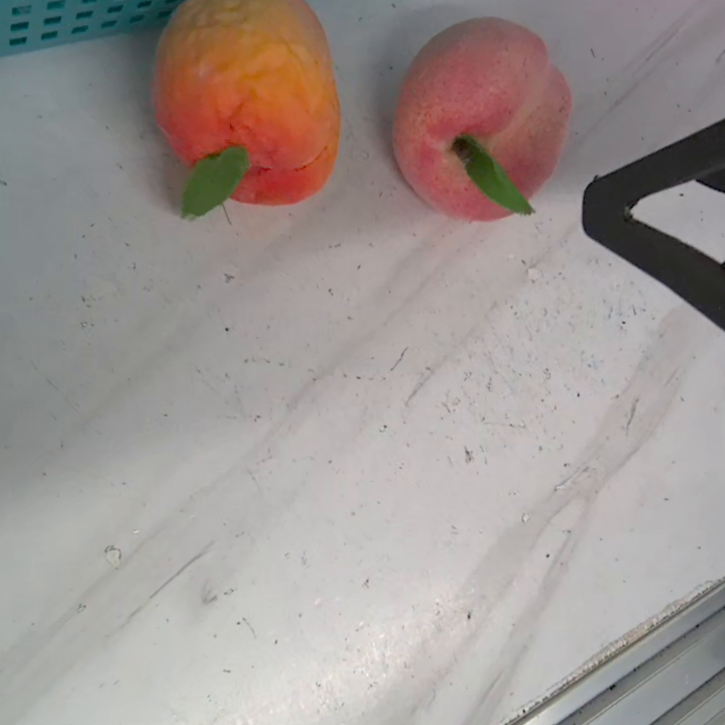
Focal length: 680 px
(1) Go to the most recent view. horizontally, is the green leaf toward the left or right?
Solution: left
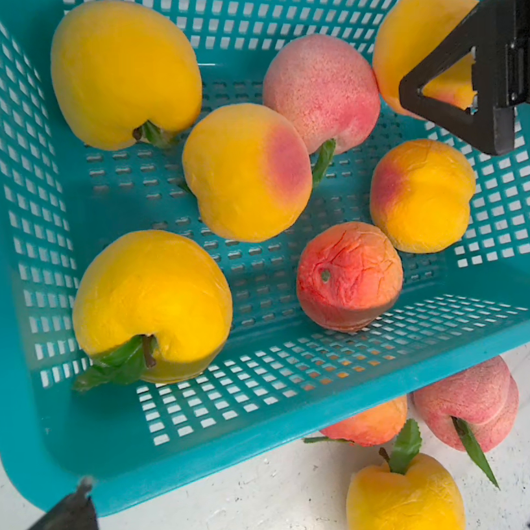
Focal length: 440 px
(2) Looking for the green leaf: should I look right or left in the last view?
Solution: right
